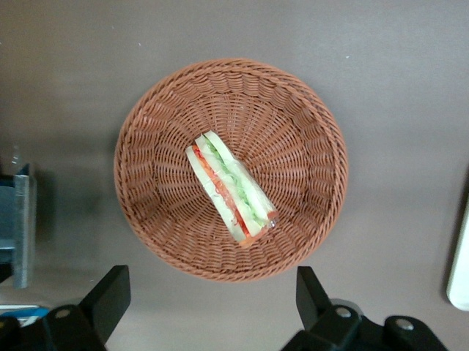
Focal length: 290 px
Determine the lateral and vertical displacement of the end effector required to align it with the woven basket at pixel (272, 121) in the end effector's frame. [centimeters] Answer in JSON. Count right and up as positive. -> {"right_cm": 6.1, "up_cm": 9.3}
State the lateral offset of the sandwich at pixel (248, 213) with respect to the gripper tips. [centimeters] Answer in JSON. Count right as positive. -> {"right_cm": 2.5}
Give the along-axis distance from the fingertip plane to the woven basket at pixel (272, 121). [centimeters] Answer in JSON. -> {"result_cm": 22.8}
Still short of the sandwich at pixel (248, 213) after the jaws advance 30 cm straight ahead? Answer in JSON. -> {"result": false}
